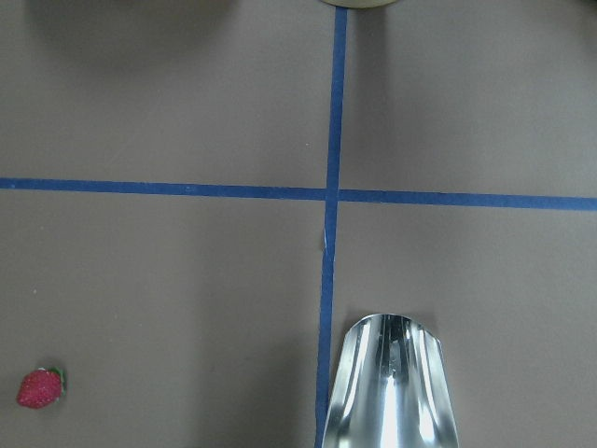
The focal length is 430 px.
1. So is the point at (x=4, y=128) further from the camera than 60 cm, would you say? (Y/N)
N
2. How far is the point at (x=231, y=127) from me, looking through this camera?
36.7 cm
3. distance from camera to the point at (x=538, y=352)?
33.2 cm
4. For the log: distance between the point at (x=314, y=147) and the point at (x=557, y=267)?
21.2 cm
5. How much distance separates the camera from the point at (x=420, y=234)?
34.6 cm
